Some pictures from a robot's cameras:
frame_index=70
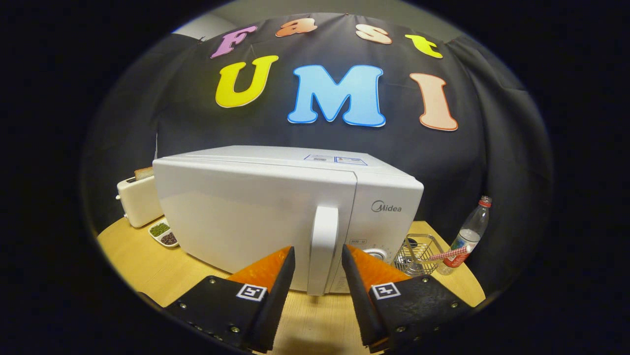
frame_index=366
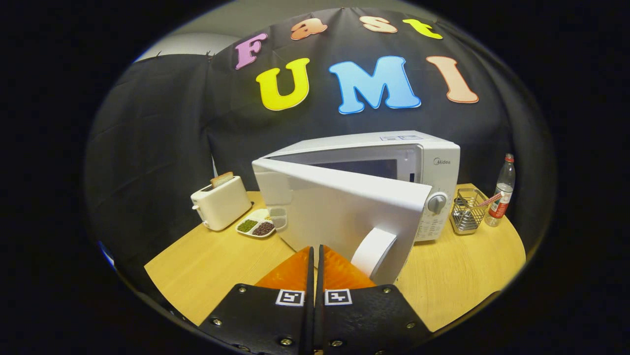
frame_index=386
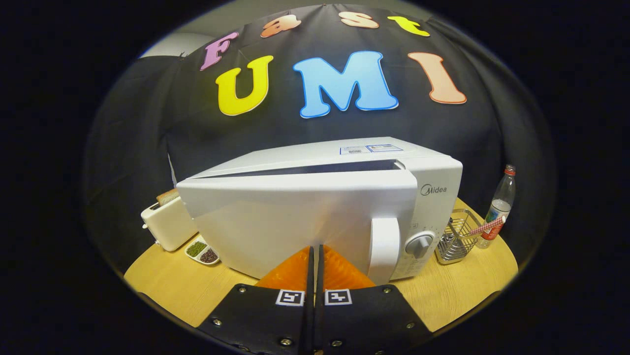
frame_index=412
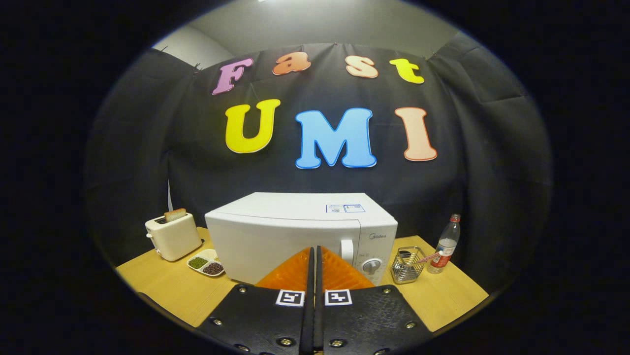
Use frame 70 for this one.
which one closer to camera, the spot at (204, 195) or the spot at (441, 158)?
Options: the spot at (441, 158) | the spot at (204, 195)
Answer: the spot at (204, 195)
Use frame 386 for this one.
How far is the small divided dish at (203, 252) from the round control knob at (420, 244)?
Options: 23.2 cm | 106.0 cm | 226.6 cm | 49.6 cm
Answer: 49.6 cm
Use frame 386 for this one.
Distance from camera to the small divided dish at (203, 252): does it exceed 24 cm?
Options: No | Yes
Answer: Yes
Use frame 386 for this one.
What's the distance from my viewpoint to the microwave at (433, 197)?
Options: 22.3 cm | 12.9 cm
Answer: 12.9 cm
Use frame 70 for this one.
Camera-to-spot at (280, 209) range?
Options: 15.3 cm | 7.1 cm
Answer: 15.3 cm
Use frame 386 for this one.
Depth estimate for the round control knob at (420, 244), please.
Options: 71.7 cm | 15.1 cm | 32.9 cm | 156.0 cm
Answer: 15.1 cm
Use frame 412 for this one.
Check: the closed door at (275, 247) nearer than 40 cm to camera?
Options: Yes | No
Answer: Yes
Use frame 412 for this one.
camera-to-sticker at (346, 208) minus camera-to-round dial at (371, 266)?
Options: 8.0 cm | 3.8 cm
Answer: 8.0 cm
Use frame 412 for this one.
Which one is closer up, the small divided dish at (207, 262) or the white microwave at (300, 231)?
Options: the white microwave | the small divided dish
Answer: the white microwave
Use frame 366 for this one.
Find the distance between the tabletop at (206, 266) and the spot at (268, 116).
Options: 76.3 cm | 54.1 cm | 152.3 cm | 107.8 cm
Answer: 76.3 cm
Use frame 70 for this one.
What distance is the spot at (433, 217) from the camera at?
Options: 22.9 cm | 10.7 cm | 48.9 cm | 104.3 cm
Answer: 48.9 cm
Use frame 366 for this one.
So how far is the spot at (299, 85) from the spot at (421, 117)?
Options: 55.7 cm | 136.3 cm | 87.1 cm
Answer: 55.7 cm
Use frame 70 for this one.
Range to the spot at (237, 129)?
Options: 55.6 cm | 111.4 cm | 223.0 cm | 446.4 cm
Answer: 55.6 cm
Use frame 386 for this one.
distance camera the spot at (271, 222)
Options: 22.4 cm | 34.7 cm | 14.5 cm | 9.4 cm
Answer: 14.5 cm
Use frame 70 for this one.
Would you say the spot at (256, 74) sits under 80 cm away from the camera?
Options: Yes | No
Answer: Yes
